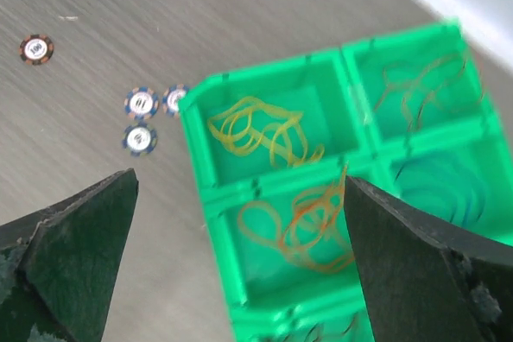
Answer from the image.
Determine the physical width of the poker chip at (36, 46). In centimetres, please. 4.2
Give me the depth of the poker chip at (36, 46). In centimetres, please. 45.7
